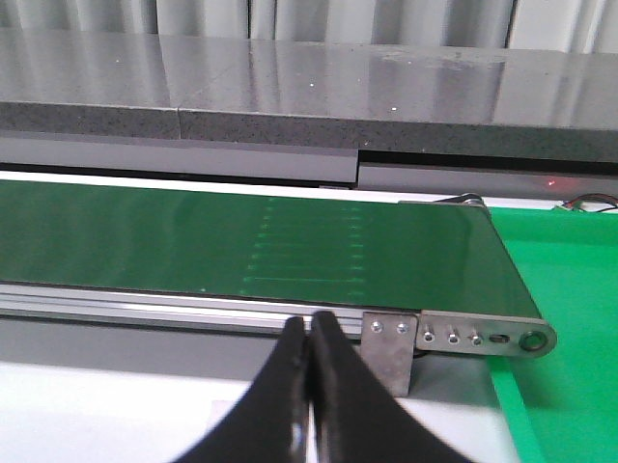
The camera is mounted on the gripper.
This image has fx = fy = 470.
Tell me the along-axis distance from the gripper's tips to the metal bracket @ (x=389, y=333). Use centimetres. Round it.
around 15 centimetres
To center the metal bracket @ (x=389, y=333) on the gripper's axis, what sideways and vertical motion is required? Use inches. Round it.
right 2 inches, down 4 inches
